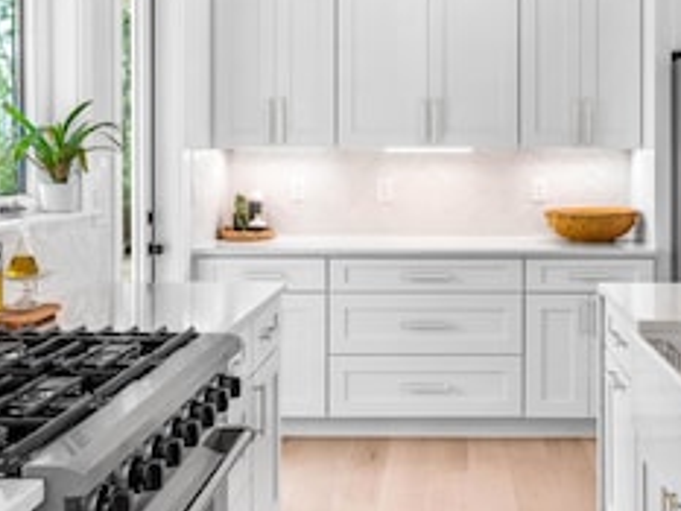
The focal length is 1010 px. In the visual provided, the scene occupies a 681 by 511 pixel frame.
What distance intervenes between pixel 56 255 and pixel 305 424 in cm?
189

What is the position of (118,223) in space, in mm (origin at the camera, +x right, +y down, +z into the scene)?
(-799, -127, 3789)

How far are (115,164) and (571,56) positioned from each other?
215cm

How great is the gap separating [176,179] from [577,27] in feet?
6.40

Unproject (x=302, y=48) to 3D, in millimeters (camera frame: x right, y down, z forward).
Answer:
(-173, -981, 4716)

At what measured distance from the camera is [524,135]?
15.3 ft

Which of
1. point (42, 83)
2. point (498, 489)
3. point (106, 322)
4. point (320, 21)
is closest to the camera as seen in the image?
point (106, 322)

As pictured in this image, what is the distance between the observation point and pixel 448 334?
4.59 m

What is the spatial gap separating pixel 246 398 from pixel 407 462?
1.67 metres

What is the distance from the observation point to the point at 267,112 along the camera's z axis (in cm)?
477

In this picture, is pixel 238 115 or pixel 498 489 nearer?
pixel 498 489

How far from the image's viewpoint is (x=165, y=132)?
14.5ft

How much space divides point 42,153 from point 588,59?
2.63 metres

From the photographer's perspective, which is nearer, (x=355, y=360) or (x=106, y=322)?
(x=106, y=322)

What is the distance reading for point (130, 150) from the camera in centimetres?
427

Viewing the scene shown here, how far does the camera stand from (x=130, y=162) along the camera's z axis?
14.0 ft

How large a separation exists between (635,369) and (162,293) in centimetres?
143

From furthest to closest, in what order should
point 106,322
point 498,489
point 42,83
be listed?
point 498,489, point 42,83, point 106,322

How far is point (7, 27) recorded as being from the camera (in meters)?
3.15

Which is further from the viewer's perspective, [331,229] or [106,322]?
[331,229]

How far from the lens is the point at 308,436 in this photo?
4731 millimetres

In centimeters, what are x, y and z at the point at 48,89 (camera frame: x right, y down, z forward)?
(-95, -56, 340)

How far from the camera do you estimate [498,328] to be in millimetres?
4570
